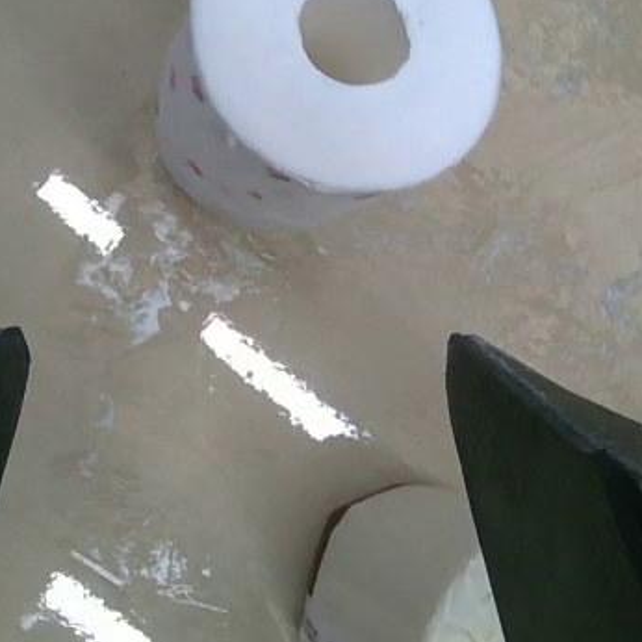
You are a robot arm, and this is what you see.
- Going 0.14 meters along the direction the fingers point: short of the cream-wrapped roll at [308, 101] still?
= no
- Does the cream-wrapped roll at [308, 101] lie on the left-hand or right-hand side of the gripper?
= right
